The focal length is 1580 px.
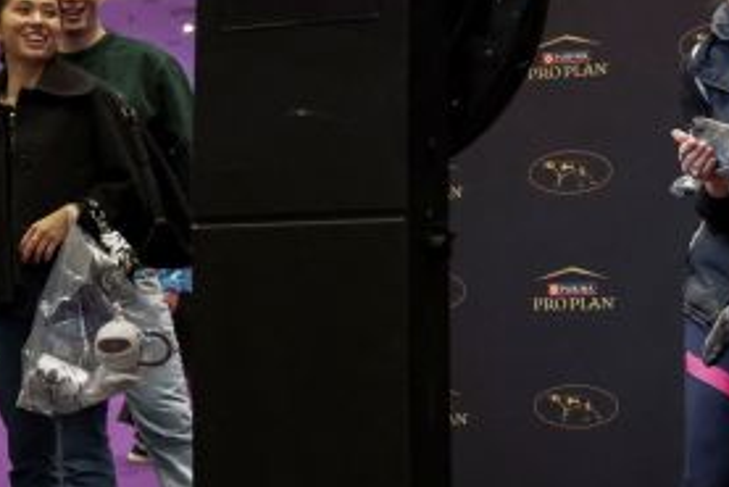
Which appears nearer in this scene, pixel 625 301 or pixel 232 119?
pixel 232 119

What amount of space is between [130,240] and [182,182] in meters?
0.41

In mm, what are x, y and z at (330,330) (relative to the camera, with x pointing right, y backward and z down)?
(-38, -1772, 98)

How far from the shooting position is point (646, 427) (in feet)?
15.0

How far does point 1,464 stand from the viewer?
9.13 metres

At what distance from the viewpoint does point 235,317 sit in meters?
1.83

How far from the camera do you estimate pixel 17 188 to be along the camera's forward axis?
437cm

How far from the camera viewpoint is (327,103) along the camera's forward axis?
1.78m

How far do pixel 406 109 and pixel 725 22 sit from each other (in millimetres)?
2053

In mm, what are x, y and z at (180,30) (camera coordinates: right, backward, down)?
(-2534, -21966, -2933)

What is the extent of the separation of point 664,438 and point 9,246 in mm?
1936

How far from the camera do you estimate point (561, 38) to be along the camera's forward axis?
4.75 meters

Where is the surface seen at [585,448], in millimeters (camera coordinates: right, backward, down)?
(657, -4639, 610)

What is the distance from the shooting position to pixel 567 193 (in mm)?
4713

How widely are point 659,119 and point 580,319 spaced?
2.08ft

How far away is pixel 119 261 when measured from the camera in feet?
14.1

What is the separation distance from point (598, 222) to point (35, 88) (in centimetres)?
166

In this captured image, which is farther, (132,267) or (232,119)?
(132,267)

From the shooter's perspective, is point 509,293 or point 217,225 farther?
point 509,293

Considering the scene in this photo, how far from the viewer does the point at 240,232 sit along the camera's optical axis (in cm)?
183

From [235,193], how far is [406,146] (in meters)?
0.23
